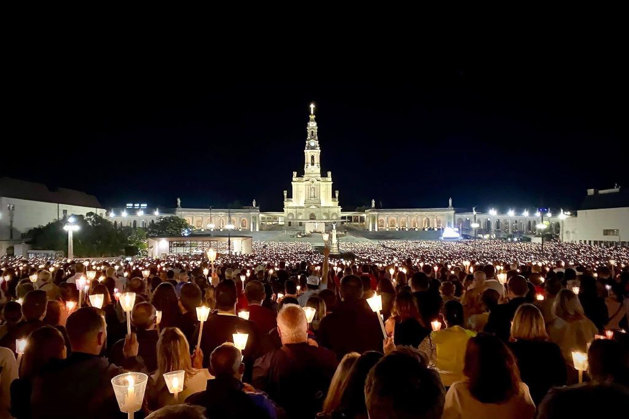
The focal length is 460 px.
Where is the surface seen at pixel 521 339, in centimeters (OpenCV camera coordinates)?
(193, 121, 433)

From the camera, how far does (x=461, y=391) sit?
317cm

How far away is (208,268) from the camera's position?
16109 mm

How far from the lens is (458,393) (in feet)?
10.4

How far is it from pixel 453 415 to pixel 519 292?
4092 millimetres

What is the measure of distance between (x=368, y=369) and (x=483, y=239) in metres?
65.9

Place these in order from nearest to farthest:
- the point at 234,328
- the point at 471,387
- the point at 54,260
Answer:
the point at 471,387 < the point at 234,328 < the point at 54,260

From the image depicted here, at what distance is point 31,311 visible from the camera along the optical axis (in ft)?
18.8

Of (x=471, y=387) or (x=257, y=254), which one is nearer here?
(x=471, y=387)

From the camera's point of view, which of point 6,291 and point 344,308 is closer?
point 344,308

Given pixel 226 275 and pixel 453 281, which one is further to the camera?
pixel 226 275

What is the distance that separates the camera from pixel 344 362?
3121mm

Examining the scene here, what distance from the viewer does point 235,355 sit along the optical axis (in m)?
3.28

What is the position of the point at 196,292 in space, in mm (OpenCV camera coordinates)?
(-1556, 1105, 6141)

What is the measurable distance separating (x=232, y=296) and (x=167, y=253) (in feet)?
126

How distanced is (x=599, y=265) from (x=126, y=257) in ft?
108

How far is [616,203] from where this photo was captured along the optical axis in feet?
225

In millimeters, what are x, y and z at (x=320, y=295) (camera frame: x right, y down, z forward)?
(96, 1420, 7668)

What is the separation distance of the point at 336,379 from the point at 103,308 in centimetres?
534

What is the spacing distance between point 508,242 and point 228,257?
43959mm

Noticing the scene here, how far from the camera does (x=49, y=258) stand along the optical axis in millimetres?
27953

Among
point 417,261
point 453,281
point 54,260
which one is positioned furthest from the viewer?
point 54,260

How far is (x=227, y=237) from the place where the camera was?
47.8 metres
